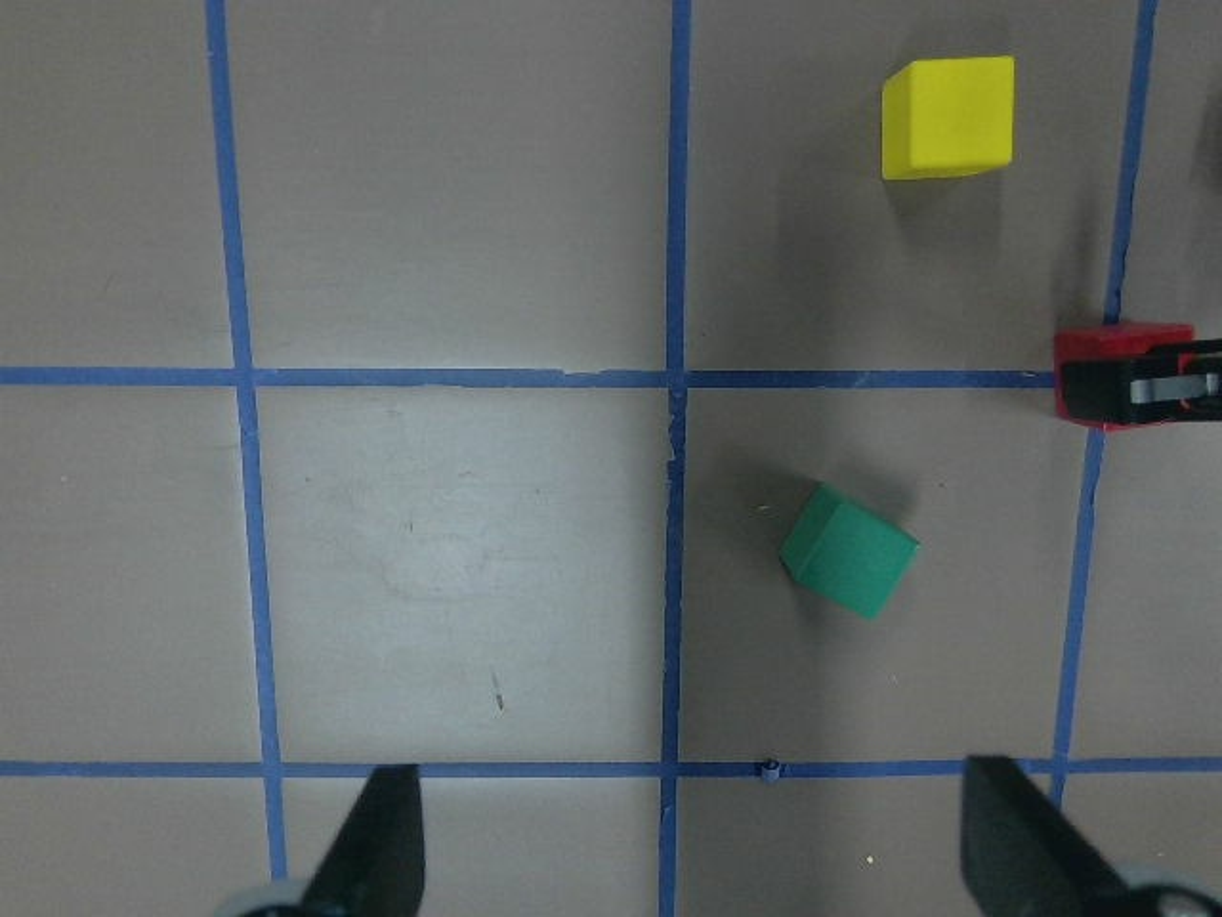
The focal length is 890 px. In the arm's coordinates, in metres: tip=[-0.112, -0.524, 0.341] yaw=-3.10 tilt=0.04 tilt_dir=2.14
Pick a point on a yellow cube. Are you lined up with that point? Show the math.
Yellow cube: pixel (948, 109)
Where the gripper would land: (629, 472)
Gap right in the picture ≈ 0.154 m
Gap up in the picture ≈ 0.181 m
Picture right, in the arm's axes = (cos(yaw), sin(yaw)) = (cos(-3.10), sin(-3.10)) = (-0.999, -0.042)
Picture up, in the arm's axes = (-sin(yaw), cos(yaw)) = (0.042, -0.999)
Move = gap right × picture right + gap up × picture up = 0.154 × (-0.999, -0.042) + 0.181 × (0.042, -0.999) = (-0.146, -0.187) m
Target = tip + move = (-0.112, -0.524) + (-0.146, -0.187) = (-0.258, -0.711) m
Length of the move = √((-0.146)² + (-0.187)²) = 0.237 m
Lined up (within 0.02 m)? 0.237 ≥ 0.02, so no
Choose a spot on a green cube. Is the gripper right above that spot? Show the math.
Green cube: pixel (842, 553)
Where the gripper would land: (629, 472)
Gap right in the picture ≈ 0.109 m
Gap up in the picture ≈ -0.036 m
Picture right, in the arm's axes = (cos(yaw), sin(yaw)) = (cos(-3.10), sin(-3.10)) = (-0.999, -0.042)
Picture up, in the arm's axes = (-sin(yaw), cos(yaw)) = (0.042, -0.999)
Move = gap right × picture right + gap up × picture up = 0.109 × (-0.999, -0.042) + (-0.036) × (0.042, -0.999) = (-0.110, 0.031) m
Target = tip + move = (-0.112, -0.524) + (-0.110, 0.031) = (-0.222, -0.493) m
Length of the move = √((-0.110)² + 0.031²) = 0.114 m
Lined up (within 0.02 m)? 0.114 ≥ 0.02, so no
